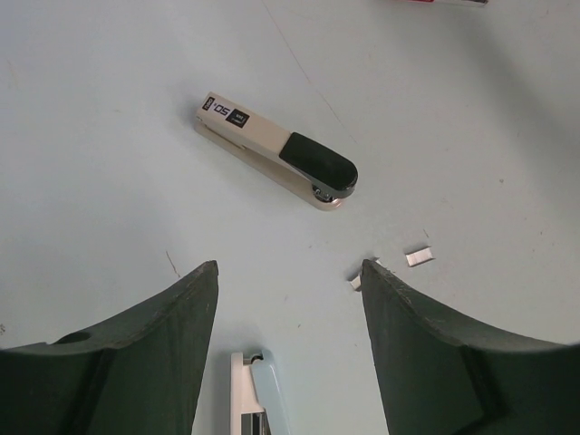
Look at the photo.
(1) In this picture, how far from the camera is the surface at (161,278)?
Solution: The distance from the camera to the surface at (161,278) is 29.9cm.
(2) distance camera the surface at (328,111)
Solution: The surface at (328,111) is at a depth of 33.9cm.
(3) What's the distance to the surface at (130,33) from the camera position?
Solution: Along the camera's viewing axis, the surface at (130,33) is 31.3cm out.
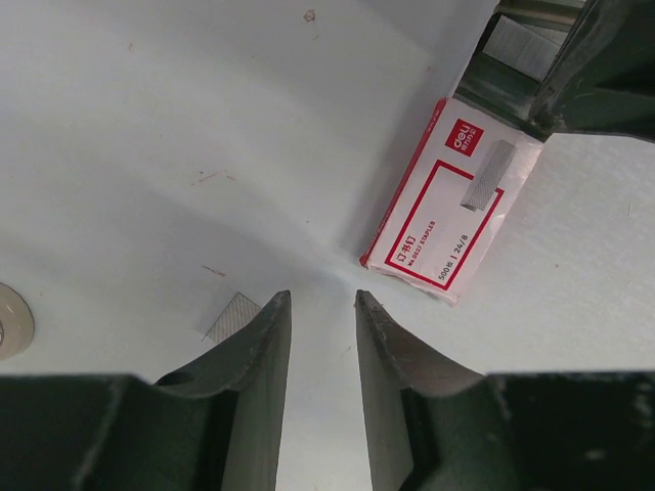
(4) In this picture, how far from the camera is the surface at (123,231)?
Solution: The distance from the camera to the surface at (123,231) is 16.1cm.
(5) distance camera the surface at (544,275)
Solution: The surface at (544,275) is at a depth of 15.4cm.
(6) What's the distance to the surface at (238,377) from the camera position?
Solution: Along the camera's viewing axis, the surface at (238,377) is 7.7cm out.
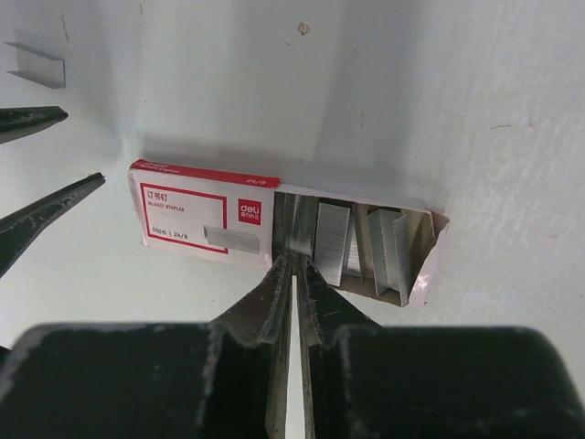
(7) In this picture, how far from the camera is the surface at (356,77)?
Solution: The distance from the camera to the surface at (356,77) is 11.8cm.
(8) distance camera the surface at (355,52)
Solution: The surface at (355,52) is at a depth of 11.6cm.
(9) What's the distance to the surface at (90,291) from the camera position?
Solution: Along the camera's viewing axis, the surface at (90,291) is 20.7cm out.
